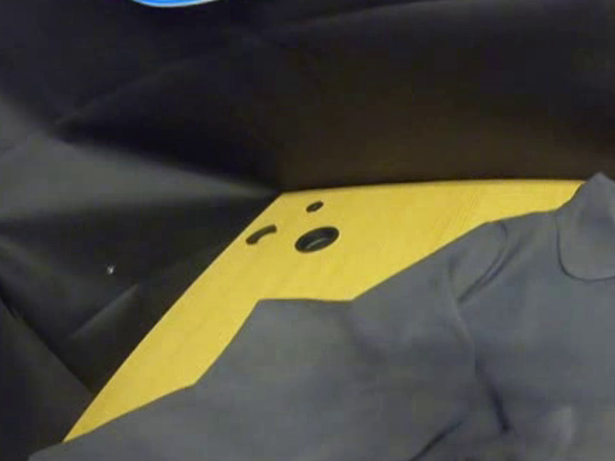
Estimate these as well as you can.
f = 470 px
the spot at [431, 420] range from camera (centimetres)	24
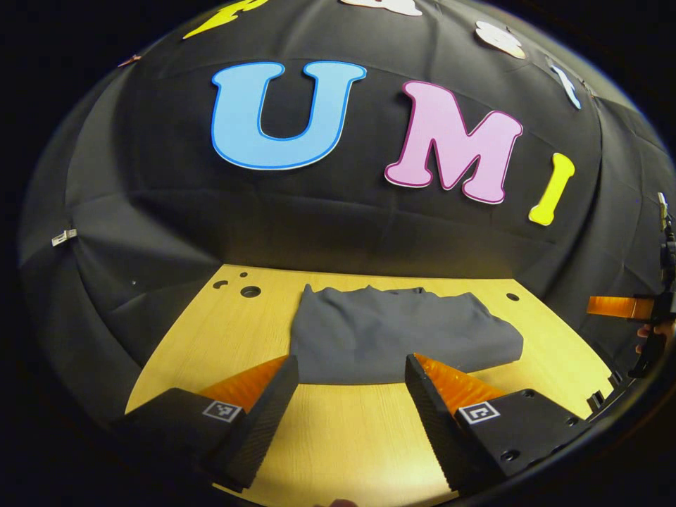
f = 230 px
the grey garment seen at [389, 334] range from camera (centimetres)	41
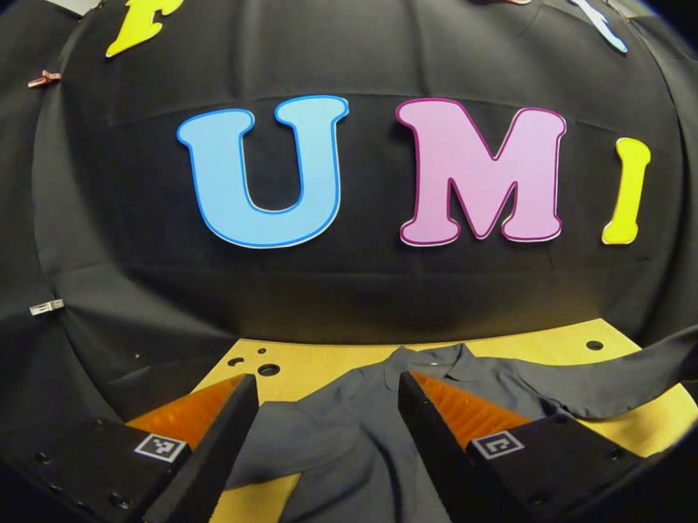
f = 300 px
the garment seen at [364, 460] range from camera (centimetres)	35
